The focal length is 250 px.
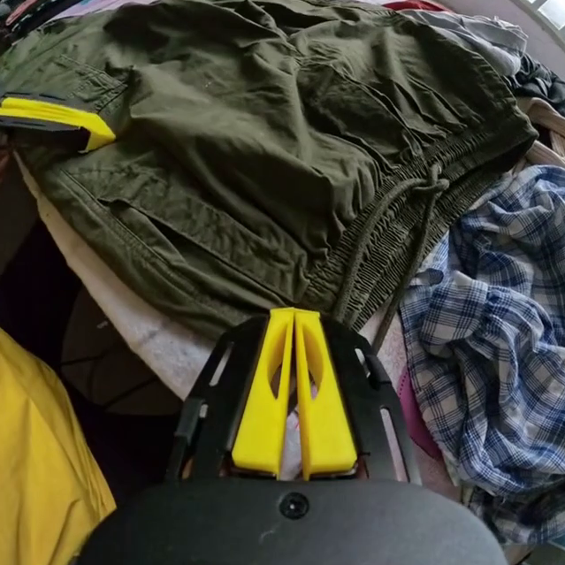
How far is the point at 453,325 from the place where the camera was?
6.83 inches

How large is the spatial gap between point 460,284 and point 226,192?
0.196 metres

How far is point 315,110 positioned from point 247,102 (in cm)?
6.8

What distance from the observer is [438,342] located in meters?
0.188

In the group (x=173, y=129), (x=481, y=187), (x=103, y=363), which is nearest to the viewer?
(x=173, y=129)

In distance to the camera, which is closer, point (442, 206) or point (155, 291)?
point (155, 291)

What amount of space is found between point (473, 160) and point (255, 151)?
9.32 inches

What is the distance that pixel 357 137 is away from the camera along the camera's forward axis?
0.717 feet

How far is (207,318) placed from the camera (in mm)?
166

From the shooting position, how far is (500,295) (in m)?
0.152

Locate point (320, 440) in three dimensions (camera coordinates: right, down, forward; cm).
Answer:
(1.0, 4.3, 5.8)

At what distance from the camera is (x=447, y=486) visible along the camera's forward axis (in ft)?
0.568

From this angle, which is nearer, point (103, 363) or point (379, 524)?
point (379, 524)

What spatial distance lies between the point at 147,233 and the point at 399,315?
0.217 metres

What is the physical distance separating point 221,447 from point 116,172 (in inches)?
8.45

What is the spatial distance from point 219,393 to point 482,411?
0.724ft

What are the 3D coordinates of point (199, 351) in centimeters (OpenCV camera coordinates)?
(-6.3, 5.1, 17.6)

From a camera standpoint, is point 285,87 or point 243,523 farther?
point 285,87

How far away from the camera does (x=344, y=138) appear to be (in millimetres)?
222

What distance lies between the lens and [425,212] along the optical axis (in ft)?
0.667

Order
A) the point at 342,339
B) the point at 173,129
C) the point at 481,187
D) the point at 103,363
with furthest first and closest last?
the point at 103,363, the point at 481,187, the point at 173,129, the point at 342,339

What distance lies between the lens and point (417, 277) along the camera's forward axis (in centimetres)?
19.9

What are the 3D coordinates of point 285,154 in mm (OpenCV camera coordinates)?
(2, -90, 163)
